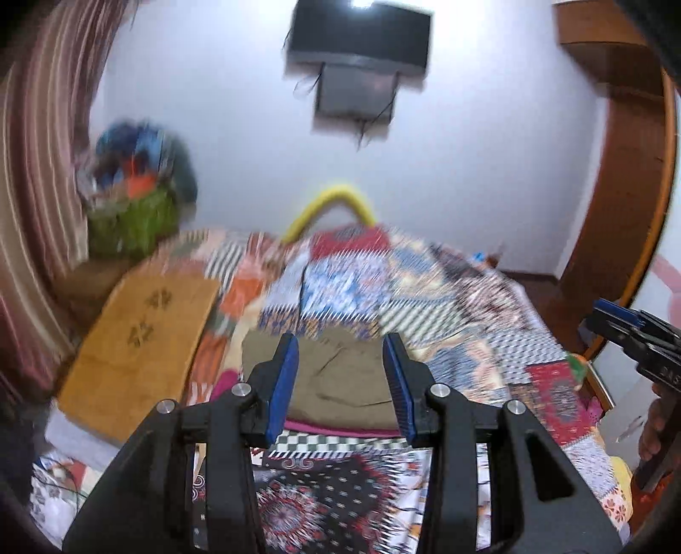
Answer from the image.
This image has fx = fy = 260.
Looking at this photo, what's the depth of the olive pants at (x=340, y=379)?
Answer: 38.4 centimetres
Estimate depth: the patchwork bedspread at (x=425, y=307).
Answer: 61.5 centimetres
how far away is the patchwork bedspread at (x=425, y=307) from the olive pants at (x=340, y=379)
Answer: 32.2 centimetres
How much distance separates the camera from pixel (x=398, y=477)?
Answer: 27.5 centimetres
distance from pixel (x=525, y=318) to pixel (x=398, y=477)?
Answer: 52.6 centimetres
Along the viewing direction, how far away is pixel (x=313, y=274)?
Answer: 67.7 centimetres
Which of the two, pixel (x=362, y=235) or pixel (x=411, y=414), is further from the camera?
Answer: pixel (x=362, y=235)
